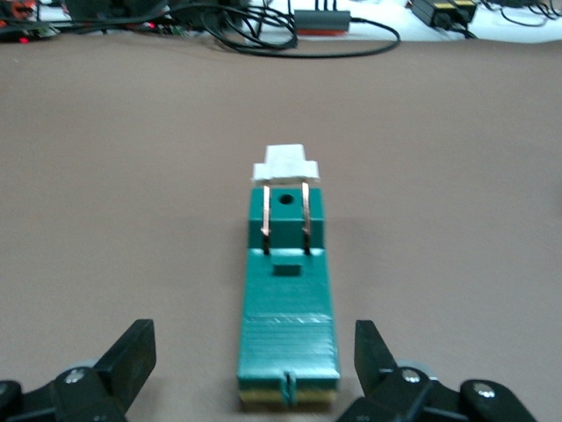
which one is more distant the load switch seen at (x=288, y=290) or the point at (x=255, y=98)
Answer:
point at (x=255, y=98)
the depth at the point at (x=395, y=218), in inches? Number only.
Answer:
9.9
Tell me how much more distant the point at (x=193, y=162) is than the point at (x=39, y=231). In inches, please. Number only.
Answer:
2.4
